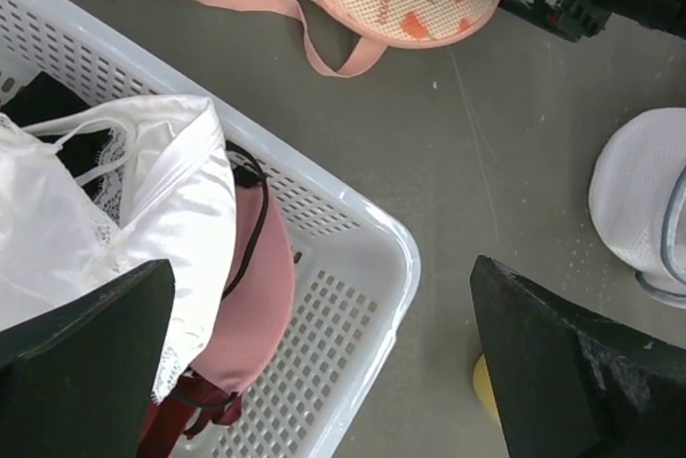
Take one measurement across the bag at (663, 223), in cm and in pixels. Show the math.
Actual span ≈ 17.3 cm
Endpoints: (663, 110), (663, 301)
Span in the image = 301 − 110 = 191 px
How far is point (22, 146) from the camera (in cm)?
27.8
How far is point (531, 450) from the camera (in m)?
0.107
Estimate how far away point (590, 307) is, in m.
0.509
